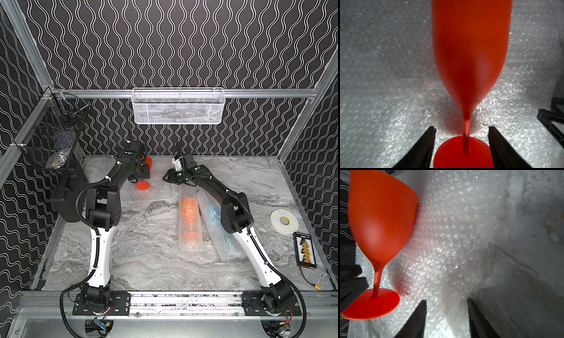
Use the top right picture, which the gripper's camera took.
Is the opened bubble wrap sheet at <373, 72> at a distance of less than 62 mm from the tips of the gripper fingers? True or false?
False

